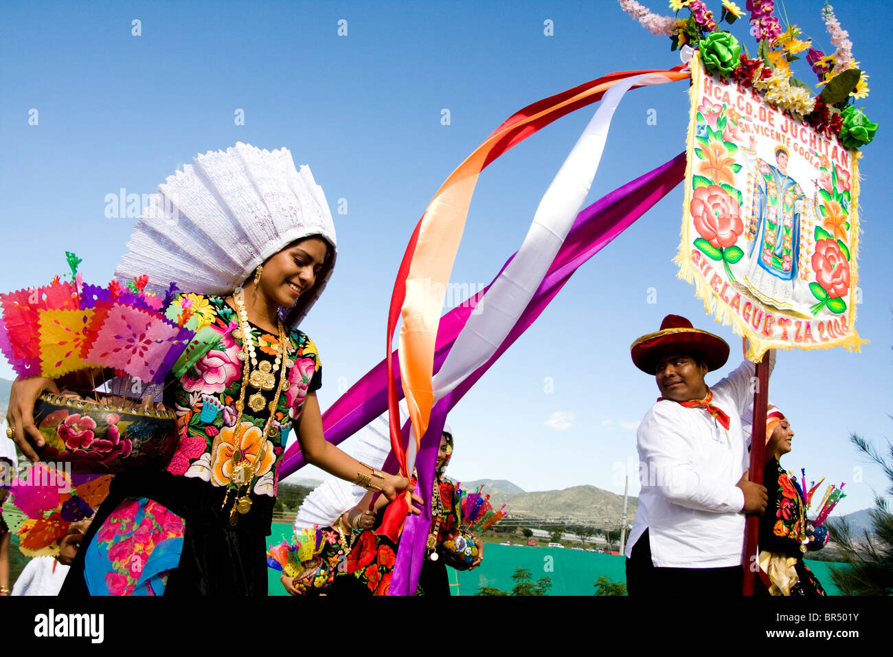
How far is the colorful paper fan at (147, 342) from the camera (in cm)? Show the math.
Opposite edges: (97, 330), (176, 358)
Real size ≈ 25.4 cm
Size in pixels = √((176 − 97)² + (358 − 330)²) = 84 px
Focal length ≈ 660 px
Distance = focal length × real size / size in pixels = 660 × 25.4 / 84 = 199.6 cm
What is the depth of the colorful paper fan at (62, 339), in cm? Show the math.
Opposite edges: (57, 308), (57, 377)
Real size ≈ 20.0 cm
Size in pixels = 377 − 308 = 69 px
Distance = focal length × real size / size in pixels = 660 × 20.0 / 69 = 191.3 cm
